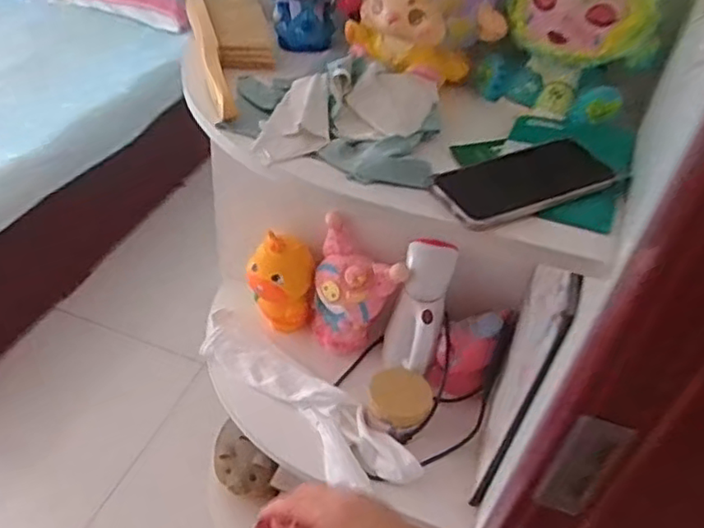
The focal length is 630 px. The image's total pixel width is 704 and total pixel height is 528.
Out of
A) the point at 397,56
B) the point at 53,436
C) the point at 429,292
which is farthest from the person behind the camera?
the point at 53,436

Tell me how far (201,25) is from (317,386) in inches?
21.39

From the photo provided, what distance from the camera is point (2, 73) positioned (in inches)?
78.28

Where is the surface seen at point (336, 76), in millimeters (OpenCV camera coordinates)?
(-19, -184, 662)

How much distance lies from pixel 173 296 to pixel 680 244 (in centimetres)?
151.6

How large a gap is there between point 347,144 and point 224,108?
13.8cm

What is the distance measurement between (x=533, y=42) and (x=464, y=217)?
0.242 metres

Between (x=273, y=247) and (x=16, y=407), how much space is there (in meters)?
1.077

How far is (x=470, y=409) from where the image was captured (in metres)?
0.998

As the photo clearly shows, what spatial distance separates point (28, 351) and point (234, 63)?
1.329 meters

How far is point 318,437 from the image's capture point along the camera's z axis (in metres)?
0.942

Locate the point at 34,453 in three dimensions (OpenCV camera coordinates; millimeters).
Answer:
(-860, 512, 1582)

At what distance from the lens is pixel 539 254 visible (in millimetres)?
583

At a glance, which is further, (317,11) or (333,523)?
(317,11)

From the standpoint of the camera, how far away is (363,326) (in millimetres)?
1035

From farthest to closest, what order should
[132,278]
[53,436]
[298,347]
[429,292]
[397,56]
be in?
[132,278]
[53,436]
[298,347]
[429,292]
[397,56]

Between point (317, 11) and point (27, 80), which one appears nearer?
point (317, 11)

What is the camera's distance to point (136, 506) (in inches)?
59.13

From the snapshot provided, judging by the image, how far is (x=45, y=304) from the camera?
5.758 ft

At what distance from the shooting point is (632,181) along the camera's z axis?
62.9 centimetres

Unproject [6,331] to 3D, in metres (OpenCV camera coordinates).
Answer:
(-0.975, 0.186, 1.670)

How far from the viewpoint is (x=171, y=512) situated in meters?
1.527
